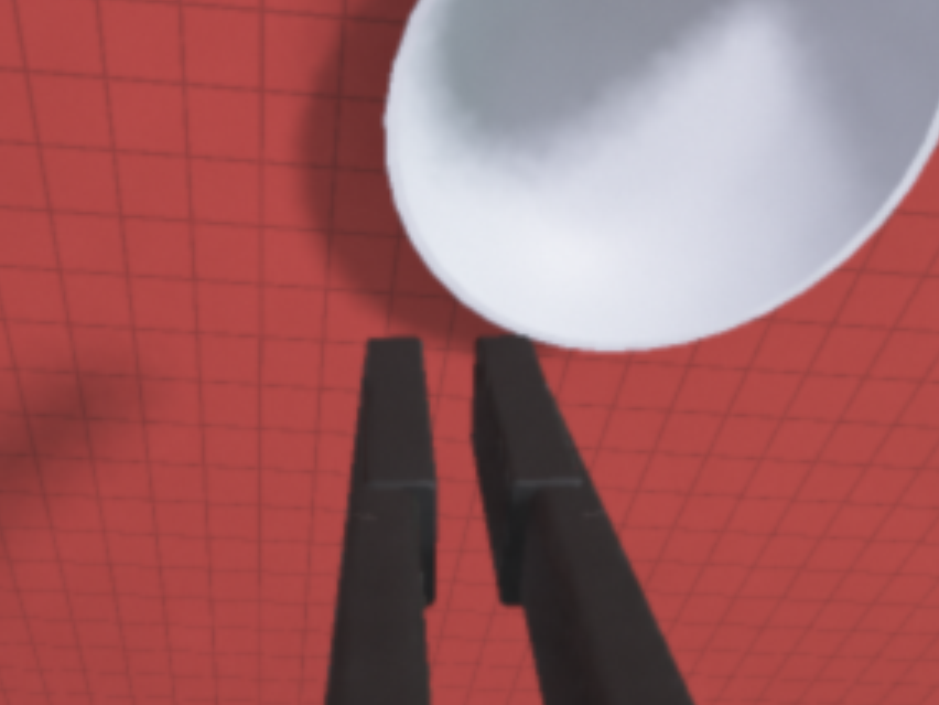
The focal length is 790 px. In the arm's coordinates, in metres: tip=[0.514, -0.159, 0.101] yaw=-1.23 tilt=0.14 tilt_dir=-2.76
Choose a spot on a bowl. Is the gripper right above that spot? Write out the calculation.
Bowl: pixel (676, 71)
Where the gripper would land: (416, 143)
Error right in the picture ≈ 0.069 m
Error up in the picture ≈ 0.012 m
Picture right, in the arm's axes = (cos(yaw), sin(yaw)) = (cos(-1.23), sin(-1.23)) = (0.334, -0.942)
Picture up, in the arm's axes = (-sin(yaw), cos(yaw)) = (0.942, 0.334)
Move = error right × picture right + error up × picture up = 0.069 × (0.334, -0.942) + 0.012 × (0.942, 0.334) = (0.034, -0.061) m
Goal = tip + move = (0.514, -0.159) + (0.034, -0.061) = (0.548, -0.220) m
Distance to move = √(0.034² + (-0.061)²) = 0.070 m
Lined up (within 0.02 m)? 0.070 ≥ 0.02, so no
